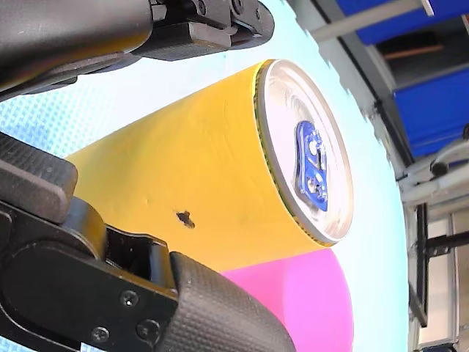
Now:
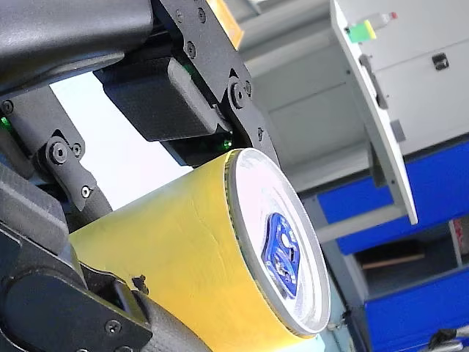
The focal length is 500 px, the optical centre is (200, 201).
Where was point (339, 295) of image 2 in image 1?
[367, 86]
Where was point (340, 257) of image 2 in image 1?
[362, 48]
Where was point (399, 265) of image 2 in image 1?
[420, 56]
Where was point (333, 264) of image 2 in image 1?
[357, 55]
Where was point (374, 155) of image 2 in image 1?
out of view
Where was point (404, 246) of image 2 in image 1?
[421, 37]
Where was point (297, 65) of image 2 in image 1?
out of view
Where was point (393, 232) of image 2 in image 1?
[410, 24]
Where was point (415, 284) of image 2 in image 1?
[439, 74]
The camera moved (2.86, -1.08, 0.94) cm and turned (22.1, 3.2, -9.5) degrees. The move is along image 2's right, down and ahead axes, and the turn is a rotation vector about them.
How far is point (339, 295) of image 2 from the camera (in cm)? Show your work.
In image 1: (367, 86)
Lens distortion: too large to triangulate
Estimated depth ~ 314.6 cm
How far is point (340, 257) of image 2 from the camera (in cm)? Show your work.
In image 1: (362, 48)
Lens distortion: too large to triangulate
Estimated depth ~ 302.5 cm
